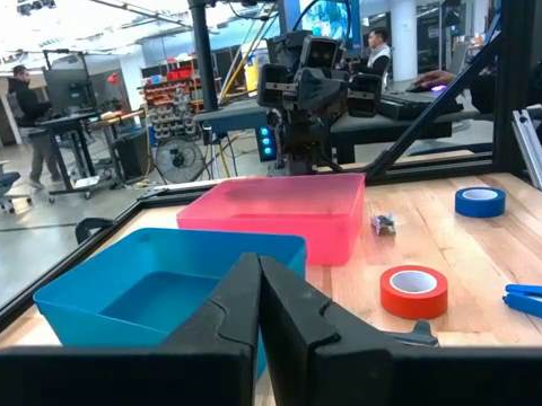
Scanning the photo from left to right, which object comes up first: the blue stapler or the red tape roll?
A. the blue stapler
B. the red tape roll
B
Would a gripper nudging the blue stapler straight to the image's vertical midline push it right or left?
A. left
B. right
A
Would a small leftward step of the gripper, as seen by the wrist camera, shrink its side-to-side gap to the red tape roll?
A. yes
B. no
B
